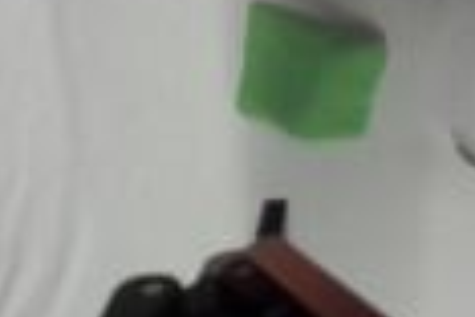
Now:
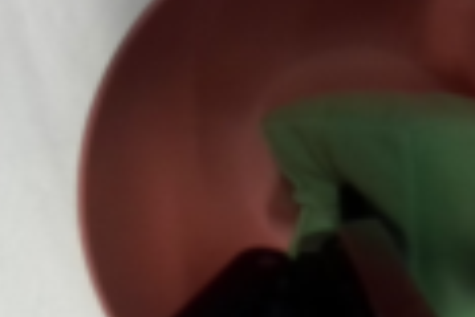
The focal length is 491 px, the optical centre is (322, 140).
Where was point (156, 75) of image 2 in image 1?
out of view
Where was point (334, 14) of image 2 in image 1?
out of view
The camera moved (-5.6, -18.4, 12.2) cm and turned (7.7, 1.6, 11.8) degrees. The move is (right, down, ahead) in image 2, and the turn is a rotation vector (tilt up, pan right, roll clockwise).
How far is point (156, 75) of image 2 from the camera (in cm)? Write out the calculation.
Match in image 1: out of view, so can't triangulate
Depth by eye ≈ 15.0 cm
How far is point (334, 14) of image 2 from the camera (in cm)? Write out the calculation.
Match in image 1: out of view, so can't triangulate
Depth by eye ≈ 18.4 cm
